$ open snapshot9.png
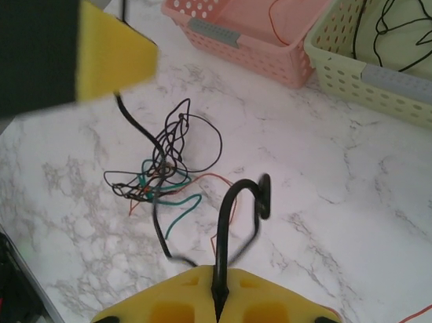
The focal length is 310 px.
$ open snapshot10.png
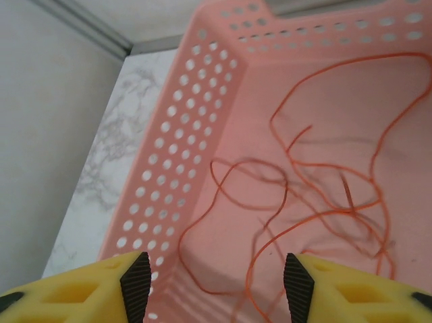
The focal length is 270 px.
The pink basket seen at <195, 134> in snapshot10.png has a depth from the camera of twenty-five centimetres.
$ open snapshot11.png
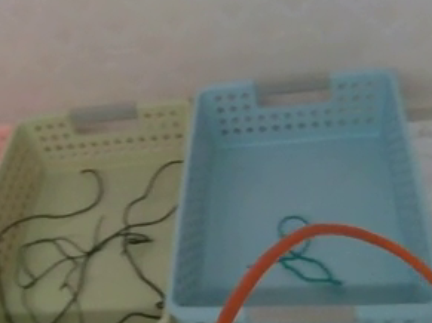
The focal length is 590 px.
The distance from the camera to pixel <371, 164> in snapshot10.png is eighteen centimetres.
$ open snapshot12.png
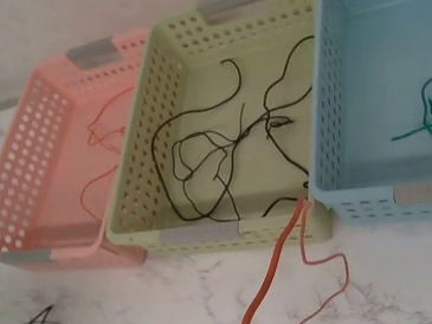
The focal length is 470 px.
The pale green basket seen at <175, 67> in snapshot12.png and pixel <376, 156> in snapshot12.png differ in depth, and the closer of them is pixel <376, 156> in snapshot12.png.
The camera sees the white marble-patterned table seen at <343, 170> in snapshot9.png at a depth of thirty-two centimetres.
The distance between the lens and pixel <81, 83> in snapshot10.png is forty-nine centimetres.
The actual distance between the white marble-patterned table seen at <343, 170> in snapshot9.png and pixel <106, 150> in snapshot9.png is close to thirty-three centimetres.
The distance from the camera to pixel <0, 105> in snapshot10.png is forty-one centimetres.
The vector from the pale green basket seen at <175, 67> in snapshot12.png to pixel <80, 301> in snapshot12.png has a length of thirty-one centimetres.
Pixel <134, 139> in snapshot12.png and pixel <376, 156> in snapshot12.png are twenty-five centimetres apart.
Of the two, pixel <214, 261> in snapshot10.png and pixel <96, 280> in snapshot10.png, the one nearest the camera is pixel <96, 280> in snapshot10.png.
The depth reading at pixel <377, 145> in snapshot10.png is eighteen centimetres.
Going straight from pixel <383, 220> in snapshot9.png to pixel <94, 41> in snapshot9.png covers twenty-nine centimetres.
